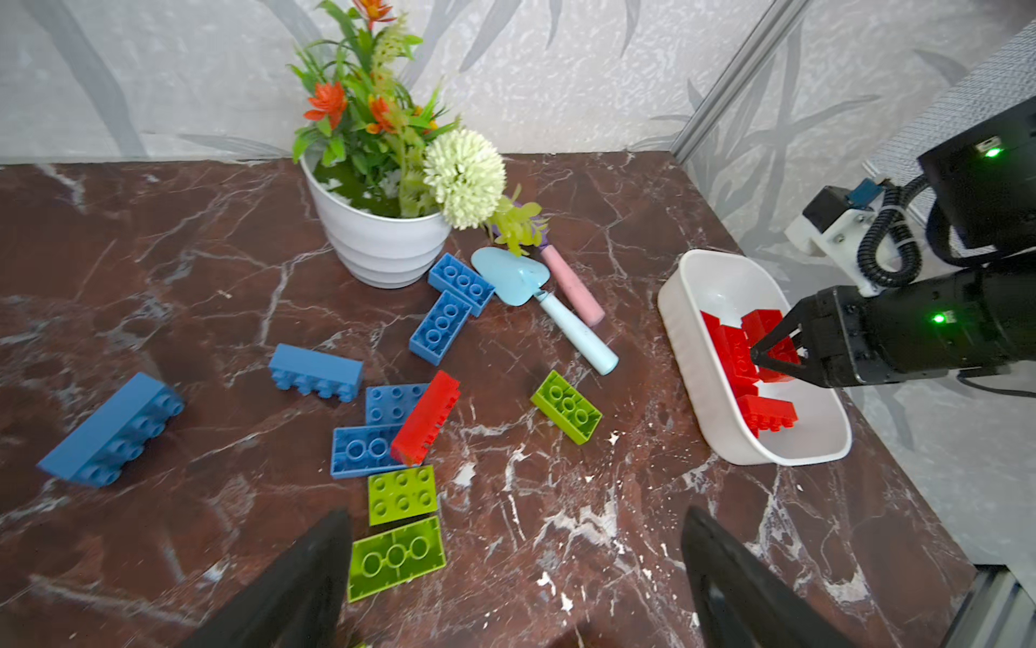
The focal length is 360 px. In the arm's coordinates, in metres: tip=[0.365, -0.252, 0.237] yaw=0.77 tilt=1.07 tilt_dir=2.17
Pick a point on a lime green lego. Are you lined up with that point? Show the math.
Lime green lego: pixel (401, 493)
Where the gripper would land, going straight down: (425, 560)
Error right in the image ~ -0.023 m
Error up in the image ~ 0.039 m
Image right, in the arm's axes = (cos(yaw), sin(yaw)) = (cos(0.77), sin(0.77)) = (0.718, 0.696)
Image up, in the arm's axes = (-sin(yaw), cos(yaw)) = (-0.696, 0.718)
Move = error right * image right + error up * image up = -0.023 * (0.718, 0.696) + 0.039 * (-0.696, 0.718) = (-0.044, 0.012) m
Target = tip + move = (0.365, -0.252) + (-0.044, 0.012) = (0.321, -0.240) m
Length of the move = sqrt((-0.044)**2 + 0.012**2) = 0.046 m
Lined up (within 0.02 m)? 0.046 >= 0.02, so no
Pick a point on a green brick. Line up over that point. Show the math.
Green brick: pixel (401, 554)
Where the gripper would land, going straight down: (425, 560)
Error right in the image ~ -0.018 m
Error up in the image ~ 0.003 m
Image right, in the arm's axes = (cos(yaw), sin(yaw)) = (cos(0.77), sin(0.77)) = (0.718, 0.696)
Image up, in the arm's axes = (-sin(yaw), cos(yaw)) = (-0.696, 0.718)
Move = error right * image right + error up * image up = -0.018 * (0.718, 0.696) + 0.003 * (-0.696, 0.718) = (-0.015, -0.010) m
Target = tip + move = (0.365, -0.252) + (-0.015, -0.010) = (0.350, -0.262) m
Length of the move = sqrt((-0.015)**2 + (-0.010)**2) = 0.018 m
Lined up before moving (within 0.02 m)? 0.018 < 0.02, so yes
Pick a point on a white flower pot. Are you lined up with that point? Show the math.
White flower pot: pixel (386, 250)
Where the gripper would land, going straight down: (425, 560)
Error right in the image ~ -0.065 m
Error up in the image ~ 0.201 m
Image right, in the arm's axes = (cos(yaw), sin(yaw)) = (cos(0.77), sin(0.77)) = (0.718, 0.696)
Image up, in the arm's axes = (-sin(yaw), cos(yaw)) = (-0.696, 0.718)
Move = error right * image right + error up * image up = -0.065 * (0.718, 0.696) + 0.201 * (-0.696, 0.718) = (-0.187, 0.099) m
Target = tip + move = (0.365, -0.252) + (-0.187, 0.099) = (0.178, -0.153) m
Length of the move = sqrt((-0.187)**2 + 0.099**2) = 0.212 m
Lined up (within 0.02 m)? 0.212 >= 0.02, so no
